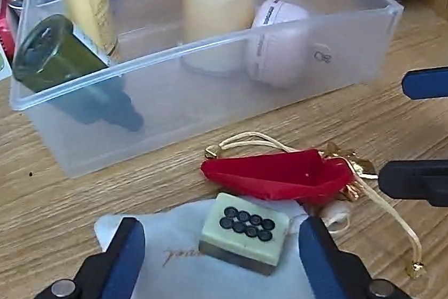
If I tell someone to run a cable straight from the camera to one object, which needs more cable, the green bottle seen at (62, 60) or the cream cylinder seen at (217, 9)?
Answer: the cream cylinder
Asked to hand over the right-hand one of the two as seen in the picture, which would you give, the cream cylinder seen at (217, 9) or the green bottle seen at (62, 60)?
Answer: the cream cylinder
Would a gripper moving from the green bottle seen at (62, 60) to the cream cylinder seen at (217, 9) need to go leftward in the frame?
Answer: no
